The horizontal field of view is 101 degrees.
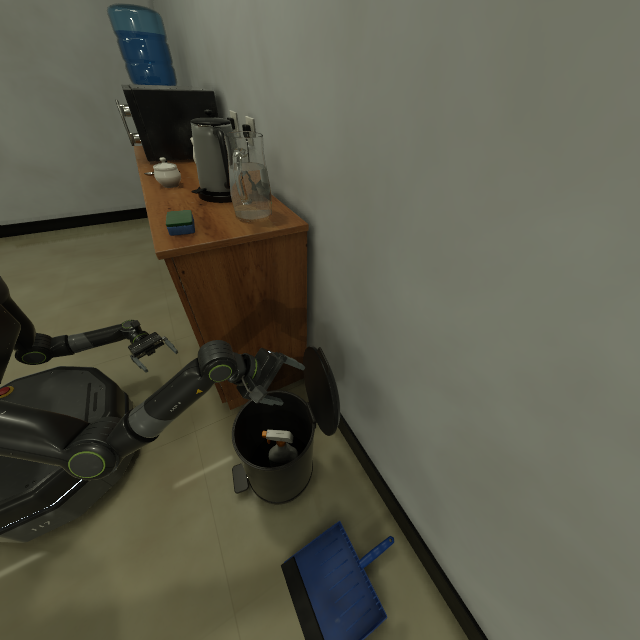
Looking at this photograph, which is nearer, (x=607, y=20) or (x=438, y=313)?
(x=607, y=20)

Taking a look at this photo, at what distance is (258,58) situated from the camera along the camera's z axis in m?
0.785

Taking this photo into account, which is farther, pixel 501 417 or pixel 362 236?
pixel 362 236

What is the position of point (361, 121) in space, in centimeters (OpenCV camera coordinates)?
(8.0, -38.1, 50.4)

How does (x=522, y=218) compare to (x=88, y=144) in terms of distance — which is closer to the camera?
(x=522, y=218)

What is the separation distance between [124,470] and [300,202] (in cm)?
114.0

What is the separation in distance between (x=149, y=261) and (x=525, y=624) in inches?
102.74

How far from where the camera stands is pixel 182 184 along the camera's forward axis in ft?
3.383

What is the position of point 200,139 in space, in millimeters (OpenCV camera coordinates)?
(-363, -549, 798)

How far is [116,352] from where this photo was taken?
4.632 ft

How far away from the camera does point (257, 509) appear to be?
92.4 centimetres

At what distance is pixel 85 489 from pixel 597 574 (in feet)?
4.105

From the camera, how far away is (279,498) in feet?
2.929

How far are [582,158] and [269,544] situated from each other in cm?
115.5

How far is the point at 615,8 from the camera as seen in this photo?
219 mm

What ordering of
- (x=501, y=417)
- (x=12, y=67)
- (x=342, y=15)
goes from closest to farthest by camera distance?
(x=501, y=417) < (x=342, y=15) < (x=12, y=67)

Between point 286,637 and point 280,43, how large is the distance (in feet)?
5.127

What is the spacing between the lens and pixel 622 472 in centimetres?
31.2

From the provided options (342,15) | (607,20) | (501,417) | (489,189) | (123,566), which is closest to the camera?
(607,20)

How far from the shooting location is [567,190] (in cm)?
27.9

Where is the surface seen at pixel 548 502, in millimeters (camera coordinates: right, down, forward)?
(354, 283, 406)

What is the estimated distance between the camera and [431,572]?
795 millimetres

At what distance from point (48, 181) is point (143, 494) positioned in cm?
277.8
